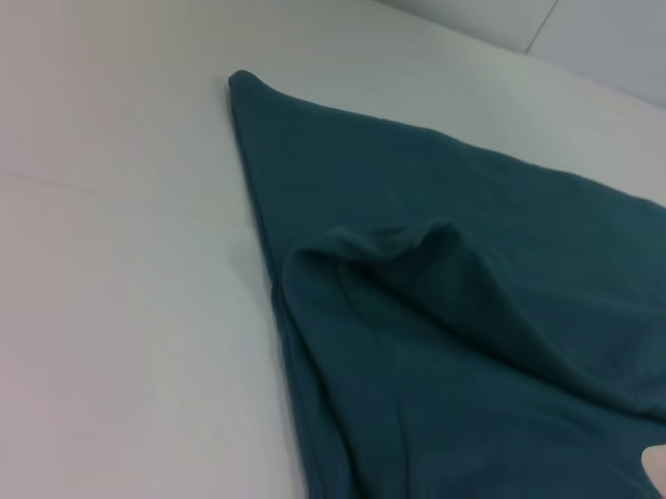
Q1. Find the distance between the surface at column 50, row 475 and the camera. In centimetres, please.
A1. 19.3

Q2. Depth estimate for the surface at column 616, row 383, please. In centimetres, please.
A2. 34.6

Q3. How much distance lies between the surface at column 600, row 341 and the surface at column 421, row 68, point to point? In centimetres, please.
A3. 38.7

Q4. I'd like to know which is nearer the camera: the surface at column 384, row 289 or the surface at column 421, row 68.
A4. surface at column 384, row 289

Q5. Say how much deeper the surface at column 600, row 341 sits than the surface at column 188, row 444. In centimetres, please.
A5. 15.4

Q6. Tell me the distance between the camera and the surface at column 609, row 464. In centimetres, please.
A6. 29.2

